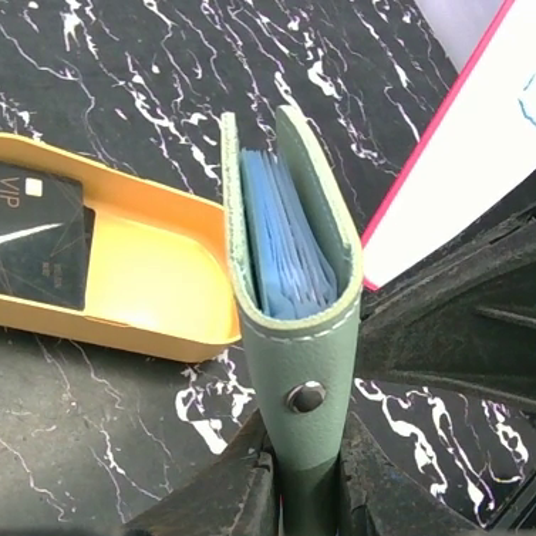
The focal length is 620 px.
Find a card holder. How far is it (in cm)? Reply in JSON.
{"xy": [297, 337], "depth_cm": 9.0}
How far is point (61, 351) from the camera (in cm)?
35.6
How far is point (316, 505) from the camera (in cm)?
12.5
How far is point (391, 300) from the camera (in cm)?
15.2
